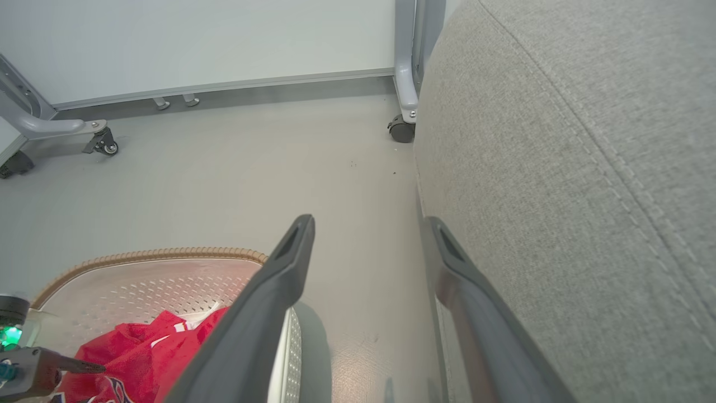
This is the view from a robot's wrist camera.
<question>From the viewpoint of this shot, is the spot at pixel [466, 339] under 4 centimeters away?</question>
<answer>No.</answer>
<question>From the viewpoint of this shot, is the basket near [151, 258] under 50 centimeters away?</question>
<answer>Yes.</answer>
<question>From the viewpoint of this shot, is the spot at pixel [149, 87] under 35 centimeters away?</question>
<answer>No.</answer>
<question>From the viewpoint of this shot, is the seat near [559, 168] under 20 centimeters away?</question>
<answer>Yes.</answer>
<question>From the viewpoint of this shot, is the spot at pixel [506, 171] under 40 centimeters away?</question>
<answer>Yes.</answer>
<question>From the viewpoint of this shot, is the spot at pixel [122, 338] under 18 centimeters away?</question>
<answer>No.</answer>
